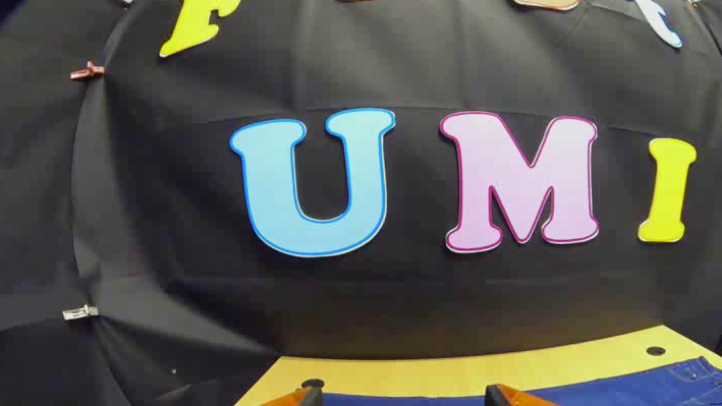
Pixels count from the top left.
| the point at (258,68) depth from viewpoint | 60.1 centimeters |
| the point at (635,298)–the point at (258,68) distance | 108.0 centimeters |
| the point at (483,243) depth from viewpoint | 59.5 centimeters |
